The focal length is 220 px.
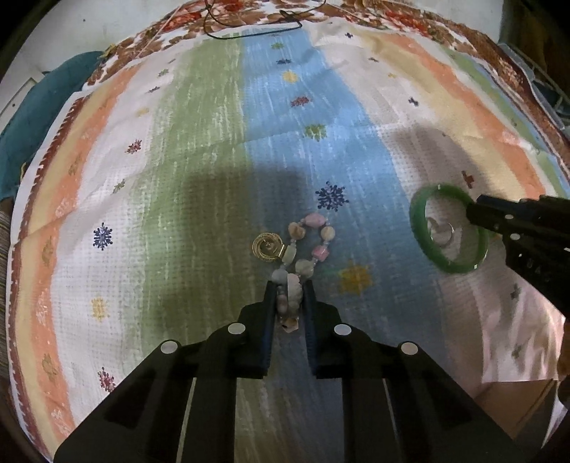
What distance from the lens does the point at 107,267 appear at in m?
0.13

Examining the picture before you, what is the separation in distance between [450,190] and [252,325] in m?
0.18

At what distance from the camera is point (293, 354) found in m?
0.11

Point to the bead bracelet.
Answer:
(307,245)

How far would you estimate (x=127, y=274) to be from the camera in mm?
126

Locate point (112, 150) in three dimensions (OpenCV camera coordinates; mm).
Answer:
(-208, -100, 181)

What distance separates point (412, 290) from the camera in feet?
0.40

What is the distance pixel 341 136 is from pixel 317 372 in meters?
0.17

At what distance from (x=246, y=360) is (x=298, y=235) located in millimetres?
86

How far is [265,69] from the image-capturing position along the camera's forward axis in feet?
0.72

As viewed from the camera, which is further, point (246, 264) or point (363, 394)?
point (246, 264)

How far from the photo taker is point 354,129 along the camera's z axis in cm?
16.9

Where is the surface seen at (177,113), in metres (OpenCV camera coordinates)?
(-0.124, -0.135, 0.193)

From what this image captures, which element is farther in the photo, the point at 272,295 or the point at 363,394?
the point at 272,295

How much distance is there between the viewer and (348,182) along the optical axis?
0.496 feet

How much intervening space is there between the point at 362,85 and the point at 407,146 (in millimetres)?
103

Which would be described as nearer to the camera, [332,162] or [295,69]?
[332,162]

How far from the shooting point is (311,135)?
0.547 ft
